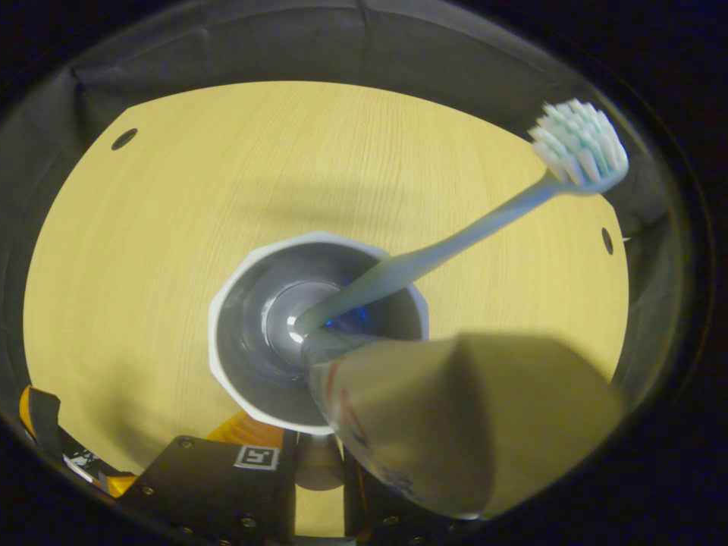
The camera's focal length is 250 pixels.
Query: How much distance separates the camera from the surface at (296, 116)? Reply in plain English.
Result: 21.7 centimeters, roughly.
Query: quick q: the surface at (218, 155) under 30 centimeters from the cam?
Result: yes
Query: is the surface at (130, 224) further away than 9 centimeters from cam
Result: yes
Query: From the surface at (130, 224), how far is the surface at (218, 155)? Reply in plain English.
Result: Estimated: 12.7 centimeters.
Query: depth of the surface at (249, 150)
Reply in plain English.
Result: Approximately 19.7 centimeters.
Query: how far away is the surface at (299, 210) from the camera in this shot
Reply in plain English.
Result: Close to 19.2 centimeters.
